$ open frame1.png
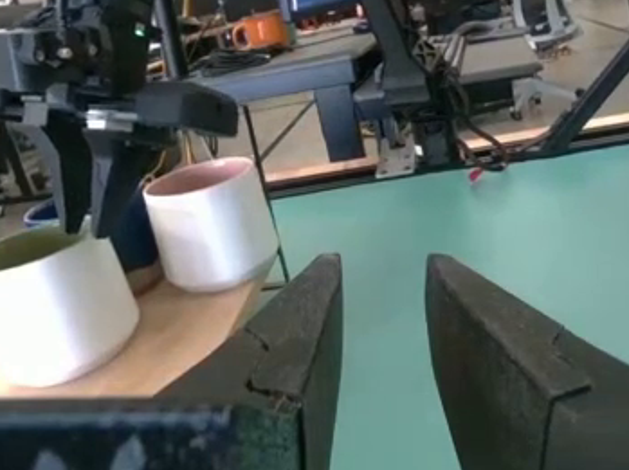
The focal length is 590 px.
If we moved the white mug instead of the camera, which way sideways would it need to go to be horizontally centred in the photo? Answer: right
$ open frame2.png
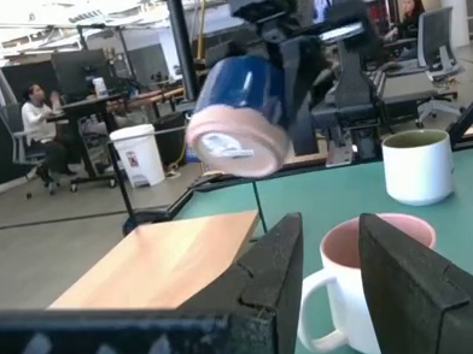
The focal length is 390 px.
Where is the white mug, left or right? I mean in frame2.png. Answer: right
